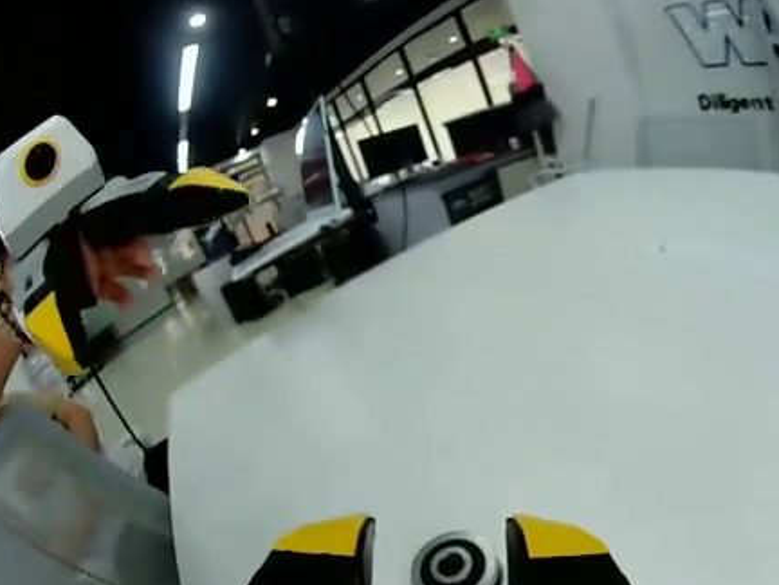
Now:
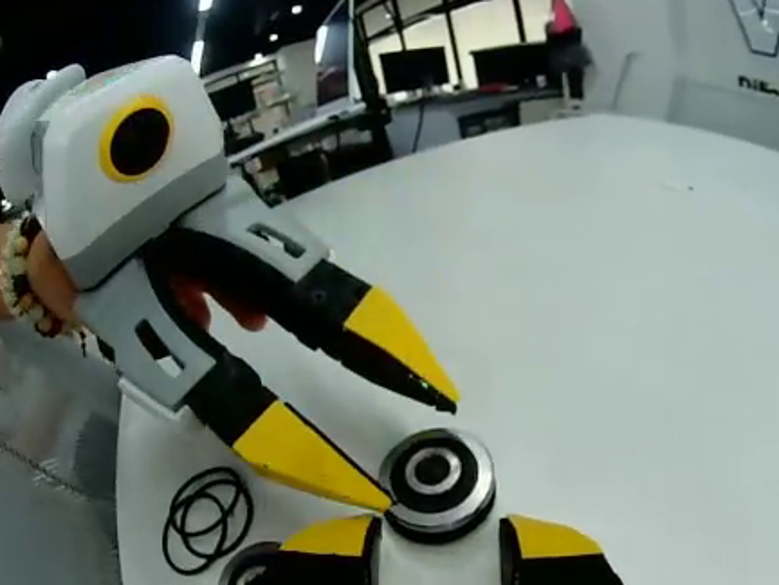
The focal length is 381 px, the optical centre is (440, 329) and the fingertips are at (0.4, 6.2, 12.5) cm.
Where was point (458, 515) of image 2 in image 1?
out of view
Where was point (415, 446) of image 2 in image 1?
[436, 548]
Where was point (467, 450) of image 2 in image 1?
[477, 548]
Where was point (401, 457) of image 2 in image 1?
[426, 557]
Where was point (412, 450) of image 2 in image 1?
[434, 551]
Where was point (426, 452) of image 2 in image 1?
[445, 551]
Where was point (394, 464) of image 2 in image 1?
[421, 563]
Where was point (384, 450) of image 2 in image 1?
[414, 553]
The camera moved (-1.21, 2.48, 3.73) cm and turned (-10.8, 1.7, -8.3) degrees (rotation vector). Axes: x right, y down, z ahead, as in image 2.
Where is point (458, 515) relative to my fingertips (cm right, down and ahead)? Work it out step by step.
Same point in image 1: out of view, so can't triangulate
Depth by eye ≈ 11.3 cm
Right of the camera ≈ 0.6 cm
Down from the camera ≈ 6.0 cm
Offset = (right, down, depth) - fingertips = (0.6, 6.0, 11.3) - (0.4, 6.2, 12.5) = (0.2, -0.2, -1.2) cm
Between the fingers? yes
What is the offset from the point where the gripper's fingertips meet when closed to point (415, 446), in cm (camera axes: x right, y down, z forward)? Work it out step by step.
Same point in image 1: (436, 548)
Lens distortion: too large to triangulate
Depth by eye ≈ 13.6 cm
Right of the camera = (x - centre x) * depth / focal length = (415 - 440) * 13.6 / 381 = -0.9 cm
Down from the camera = (y - centre y) * depth / focal length = (446 - 329) * 13.6 / 381 = 4.2 cm
Offset = (right, down, depth) - fingertips = (-0.9, 4.2, 13.6) - (0.4, 6.2, 12.5) = (-1.3, -2.0, 1.1) cm
Between the fingers? no
